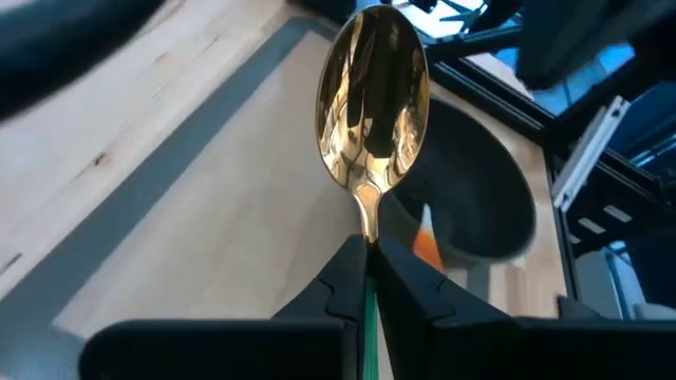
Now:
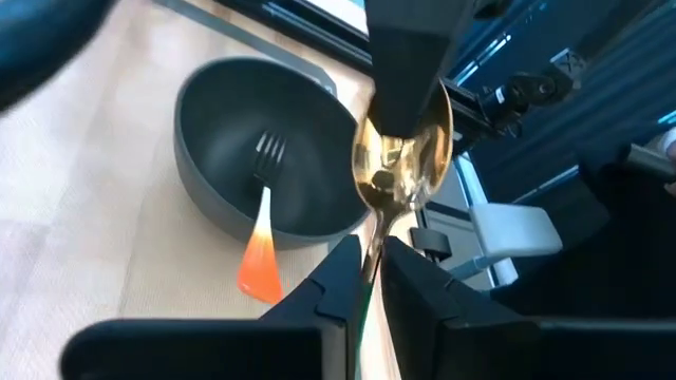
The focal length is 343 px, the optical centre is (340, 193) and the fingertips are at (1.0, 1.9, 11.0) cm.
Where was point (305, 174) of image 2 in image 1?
[455, 203]
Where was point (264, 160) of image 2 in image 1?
[419, 188]
